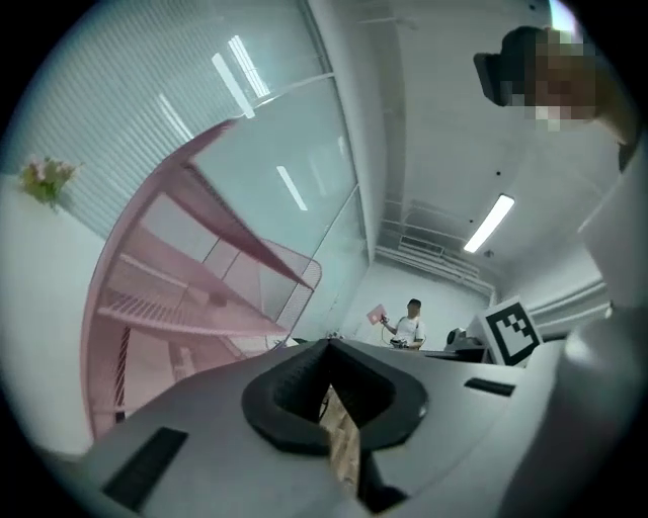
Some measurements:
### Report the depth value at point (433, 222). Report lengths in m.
2.58 metres

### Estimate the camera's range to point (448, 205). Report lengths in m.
2.14 metres

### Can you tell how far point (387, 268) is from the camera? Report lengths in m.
3.37 metres

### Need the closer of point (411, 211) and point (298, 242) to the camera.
point (298, 242)

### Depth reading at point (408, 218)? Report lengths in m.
2.84 metres

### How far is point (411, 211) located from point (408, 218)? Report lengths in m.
0.17 metres

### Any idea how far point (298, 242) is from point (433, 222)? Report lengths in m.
2.81 metres

